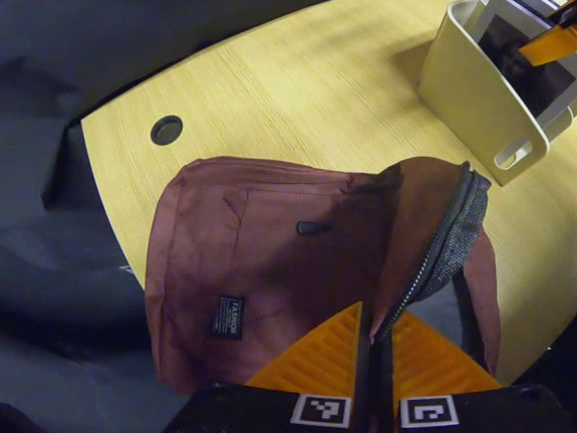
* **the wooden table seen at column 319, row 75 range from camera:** 488 mm
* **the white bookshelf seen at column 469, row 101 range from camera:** 360 mm
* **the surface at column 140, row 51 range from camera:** 427 mm
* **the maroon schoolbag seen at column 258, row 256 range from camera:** 342 mm
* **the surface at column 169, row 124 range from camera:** 489 mm
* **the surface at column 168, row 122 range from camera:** 489 mm
